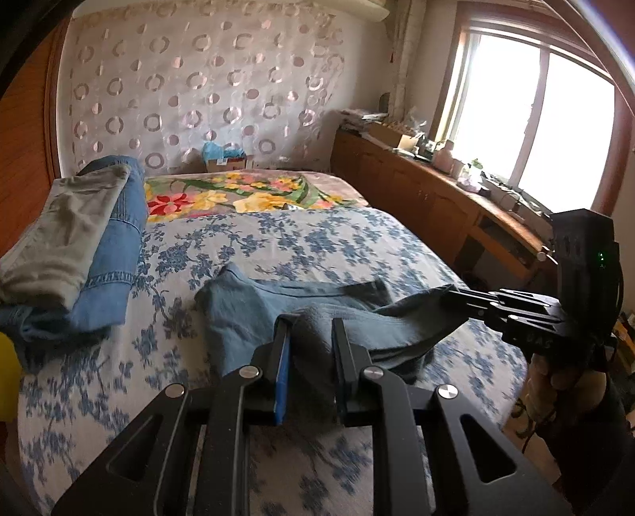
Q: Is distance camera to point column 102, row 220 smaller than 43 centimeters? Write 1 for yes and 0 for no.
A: 1
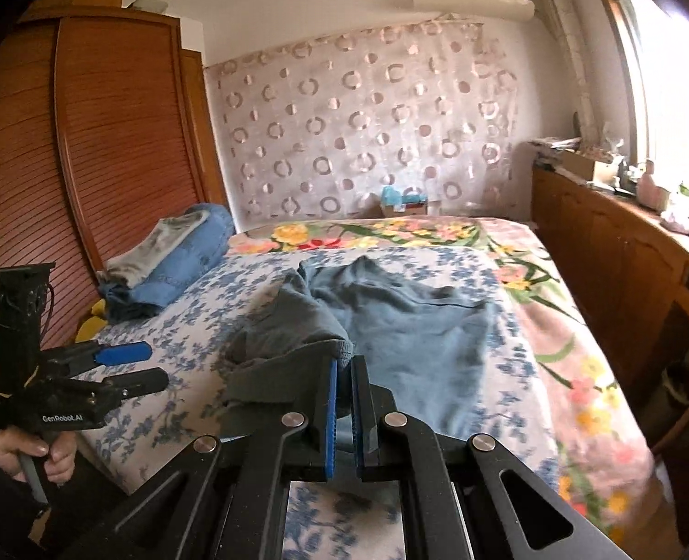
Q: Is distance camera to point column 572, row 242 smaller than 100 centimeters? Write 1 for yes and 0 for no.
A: 0
